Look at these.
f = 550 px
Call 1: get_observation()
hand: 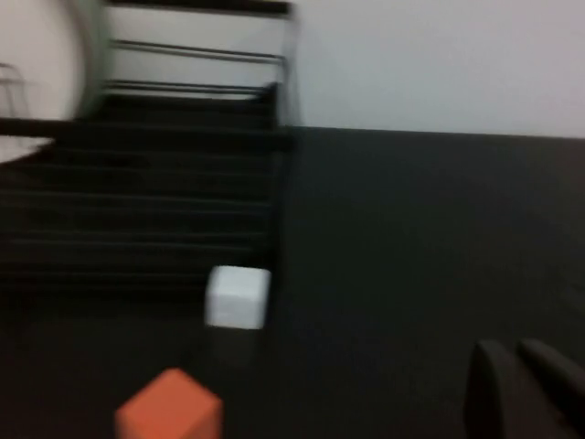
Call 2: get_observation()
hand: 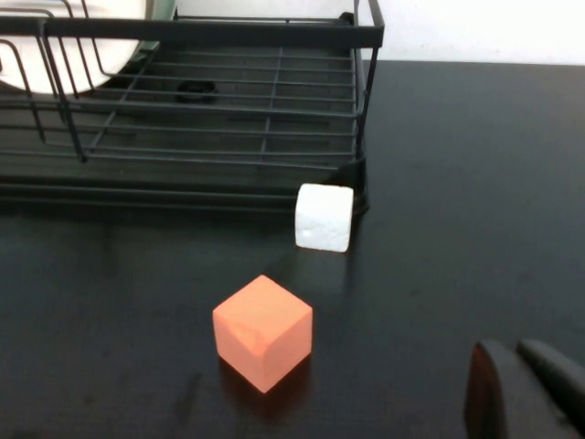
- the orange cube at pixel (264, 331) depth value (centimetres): 27.0
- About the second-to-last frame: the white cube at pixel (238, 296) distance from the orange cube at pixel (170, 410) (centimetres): 10.2
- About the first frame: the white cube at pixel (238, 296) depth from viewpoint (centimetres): 37.8
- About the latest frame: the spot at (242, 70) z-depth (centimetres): 55.3
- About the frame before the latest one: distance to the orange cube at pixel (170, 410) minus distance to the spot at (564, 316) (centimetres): -13.6
